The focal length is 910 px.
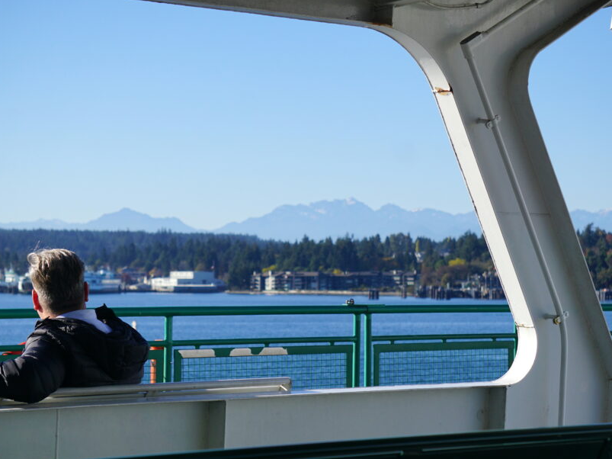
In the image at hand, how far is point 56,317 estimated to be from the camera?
4111 mm

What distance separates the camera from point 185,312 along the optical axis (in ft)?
22.1

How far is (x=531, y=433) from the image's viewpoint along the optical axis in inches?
116

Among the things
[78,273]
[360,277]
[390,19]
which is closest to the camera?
[78,273]

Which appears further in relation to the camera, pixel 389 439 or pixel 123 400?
pixel 123 400

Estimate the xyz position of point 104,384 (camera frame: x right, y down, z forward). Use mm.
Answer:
(-953, 735, 4336)

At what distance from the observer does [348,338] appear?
730 cm

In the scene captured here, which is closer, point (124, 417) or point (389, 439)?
point (389, 439)

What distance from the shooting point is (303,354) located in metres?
7.11

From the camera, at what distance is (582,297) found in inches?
268

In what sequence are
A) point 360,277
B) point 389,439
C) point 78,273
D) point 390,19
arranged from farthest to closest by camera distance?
1. point 360,277
2. point 390,19
3. point 78,273
4. point 389,439

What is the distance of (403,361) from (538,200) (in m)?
1.68

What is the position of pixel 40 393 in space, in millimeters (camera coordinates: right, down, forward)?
(-1171, 724, 4038)

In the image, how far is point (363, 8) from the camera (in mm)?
6378

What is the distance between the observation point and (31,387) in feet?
13.1

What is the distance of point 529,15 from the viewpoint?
671cm

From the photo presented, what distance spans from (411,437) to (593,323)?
4.42 metres

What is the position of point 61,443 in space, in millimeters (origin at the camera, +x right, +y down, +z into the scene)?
(-1226, 1072, 4590)

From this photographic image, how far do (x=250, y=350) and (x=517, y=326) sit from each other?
204 cm

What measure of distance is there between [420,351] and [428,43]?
97.5 inches

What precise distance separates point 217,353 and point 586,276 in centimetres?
285

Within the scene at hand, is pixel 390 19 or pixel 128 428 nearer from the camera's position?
pixel 128 428

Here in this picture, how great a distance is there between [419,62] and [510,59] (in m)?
0.70
